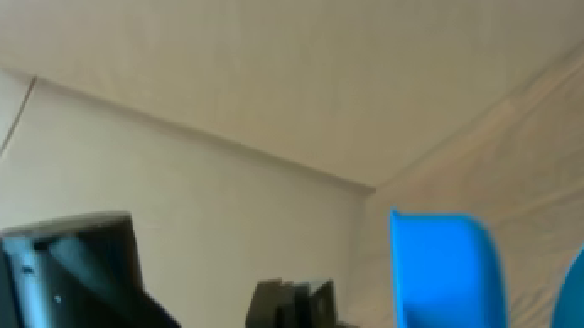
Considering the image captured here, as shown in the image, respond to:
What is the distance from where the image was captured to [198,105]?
2.807ft

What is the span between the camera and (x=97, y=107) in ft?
3.02

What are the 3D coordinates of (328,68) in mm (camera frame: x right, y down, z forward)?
(47, -117, 689)

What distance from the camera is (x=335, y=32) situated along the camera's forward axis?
0.62 metres

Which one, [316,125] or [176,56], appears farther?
[316,125]

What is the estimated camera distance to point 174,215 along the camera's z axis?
916 mm

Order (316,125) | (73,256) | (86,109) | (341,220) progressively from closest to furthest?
(73,256)
(316,125)
(86,109)
(341,220)

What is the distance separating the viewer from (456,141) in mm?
756

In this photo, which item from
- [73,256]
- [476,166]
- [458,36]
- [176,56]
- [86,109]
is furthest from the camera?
[86,109]

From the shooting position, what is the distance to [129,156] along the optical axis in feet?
3.00

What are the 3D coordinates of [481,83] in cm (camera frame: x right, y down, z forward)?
(22.8, -9.6, 64.6)

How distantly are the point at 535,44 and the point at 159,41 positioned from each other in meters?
0.45

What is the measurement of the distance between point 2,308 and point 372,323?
0.70 metres

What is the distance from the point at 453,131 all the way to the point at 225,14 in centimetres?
34.2

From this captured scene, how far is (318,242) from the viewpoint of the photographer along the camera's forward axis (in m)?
0.99

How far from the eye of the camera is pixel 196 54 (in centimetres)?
72.8

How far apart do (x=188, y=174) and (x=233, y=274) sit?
18.3cm

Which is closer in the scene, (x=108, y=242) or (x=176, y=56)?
(x=108, y=242)

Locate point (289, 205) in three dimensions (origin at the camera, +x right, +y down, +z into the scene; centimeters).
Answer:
(-0.2, 7.5, 97.9)

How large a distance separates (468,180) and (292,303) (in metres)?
0.48

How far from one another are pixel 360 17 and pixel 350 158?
13.67 inches

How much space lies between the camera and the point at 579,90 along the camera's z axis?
525 millimetres

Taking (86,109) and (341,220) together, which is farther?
(341,220)
